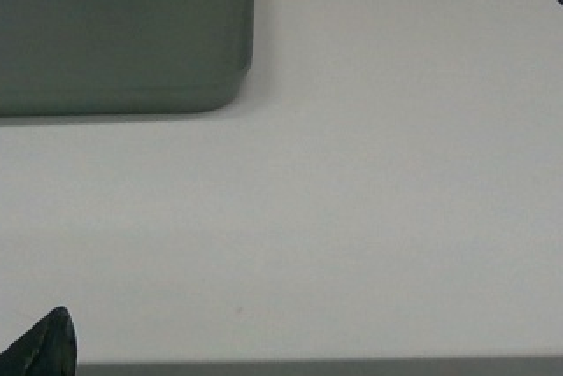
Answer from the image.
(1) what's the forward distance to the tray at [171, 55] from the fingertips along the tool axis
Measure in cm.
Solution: 36 cm
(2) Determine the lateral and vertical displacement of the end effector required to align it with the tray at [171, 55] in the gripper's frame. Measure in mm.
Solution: left: 96 mm and down: 99 mm
